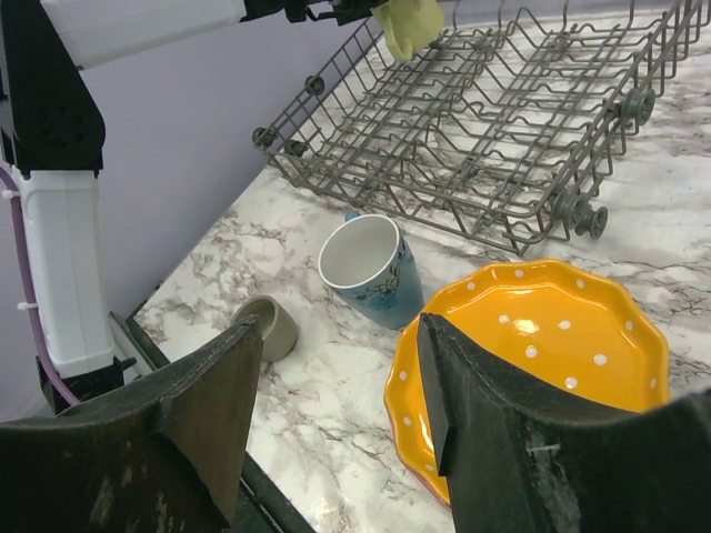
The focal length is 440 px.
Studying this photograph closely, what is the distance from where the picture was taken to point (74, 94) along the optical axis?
34.9 cm

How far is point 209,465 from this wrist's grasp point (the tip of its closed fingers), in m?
0.06

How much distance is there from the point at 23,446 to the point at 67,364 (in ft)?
1.46

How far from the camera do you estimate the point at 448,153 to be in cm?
56.7

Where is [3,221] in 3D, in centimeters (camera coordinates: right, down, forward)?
(-48.7, -6.6, 59.0)

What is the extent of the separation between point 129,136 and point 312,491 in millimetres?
573

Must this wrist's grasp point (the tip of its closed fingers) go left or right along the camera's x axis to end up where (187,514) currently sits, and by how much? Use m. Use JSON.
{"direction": "left", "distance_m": 0.028}

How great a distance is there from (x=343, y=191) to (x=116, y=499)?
21.55 inches

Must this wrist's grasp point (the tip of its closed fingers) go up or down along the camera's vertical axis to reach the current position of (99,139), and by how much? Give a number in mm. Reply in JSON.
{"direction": "up", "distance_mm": 133}

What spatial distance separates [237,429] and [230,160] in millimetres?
727

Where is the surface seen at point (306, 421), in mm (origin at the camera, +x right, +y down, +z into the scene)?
(-53, 153, 438)

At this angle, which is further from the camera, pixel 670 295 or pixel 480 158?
pixel 480 158

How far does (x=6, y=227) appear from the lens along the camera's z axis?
0.59 m

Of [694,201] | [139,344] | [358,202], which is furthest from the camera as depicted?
[139,344]

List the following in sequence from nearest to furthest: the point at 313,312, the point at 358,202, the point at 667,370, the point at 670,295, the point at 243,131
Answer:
1. the point at 667,370
2. the point at 670,295
3. the point at 313,312
4. the point at 358,202
5. the point at 243,131

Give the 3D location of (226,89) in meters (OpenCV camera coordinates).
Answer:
(-0.225, -0.306, 0.733)

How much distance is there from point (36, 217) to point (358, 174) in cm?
35.5

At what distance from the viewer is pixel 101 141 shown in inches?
14.78

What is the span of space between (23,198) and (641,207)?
549mm

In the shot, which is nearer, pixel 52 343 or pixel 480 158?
pixel 52 343

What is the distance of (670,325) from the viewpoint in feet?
1.10

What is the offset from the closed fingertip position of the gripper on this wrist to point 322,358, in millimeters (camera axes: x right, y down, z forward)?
(-33, 76, 324)

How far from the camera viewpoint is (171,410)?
0.08 m

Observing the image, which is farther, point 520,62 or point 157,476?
point 520,62

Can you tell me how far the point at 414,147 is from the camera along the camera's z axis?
599 mm

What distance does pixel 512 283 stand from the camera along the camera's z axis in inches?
14.27

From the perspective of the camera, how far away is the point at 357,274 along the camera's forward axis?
439 mm
